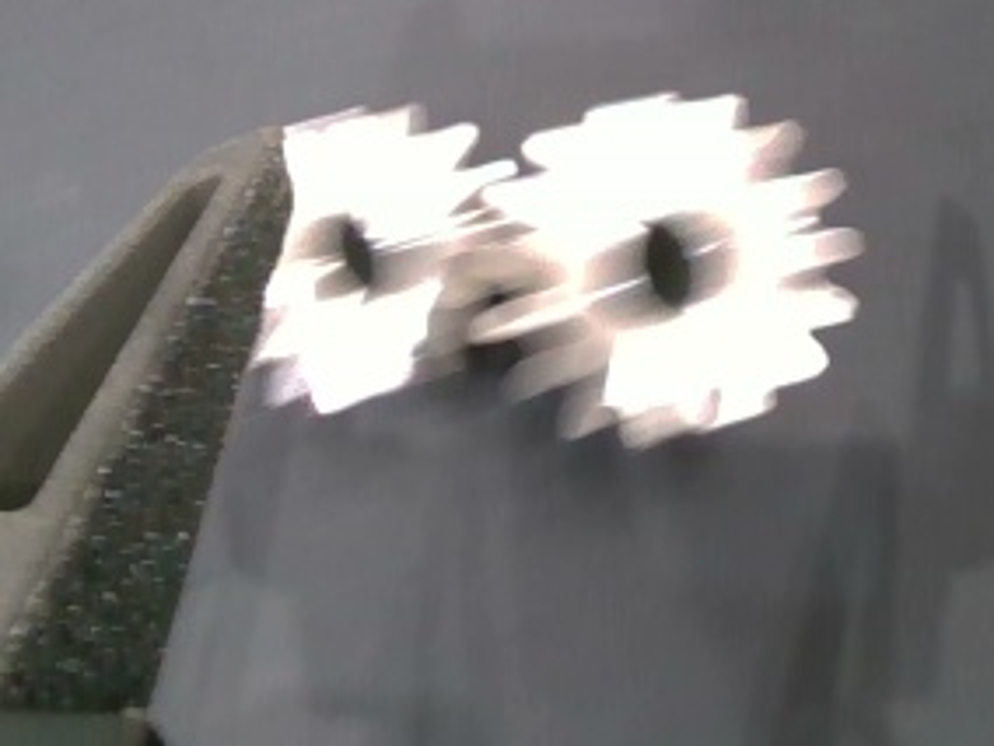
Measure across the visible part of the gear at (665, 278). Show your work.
True span ≈ 5.1 cm
Edge pixels: (648, 441), (684, 103)
Span in pixels = √((684 − 648)² + (441 − 103)²) = 340 px
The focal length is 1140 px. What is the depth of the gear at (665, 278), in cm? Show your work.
Depth = focal length × true span ÷ span in pixels = 1140 × 5.1 ÷ 340 = 17.1 cm
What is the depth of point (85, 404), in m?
0.09
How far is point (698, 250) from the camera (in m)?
0.17
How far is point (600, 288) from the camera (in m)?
0.16
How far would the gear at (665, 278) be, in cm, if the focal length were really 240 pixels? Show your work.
Depth = focal length × true span ÷ span in pixels = 240 × 5.1 ÷ 340 = 3.6 cm
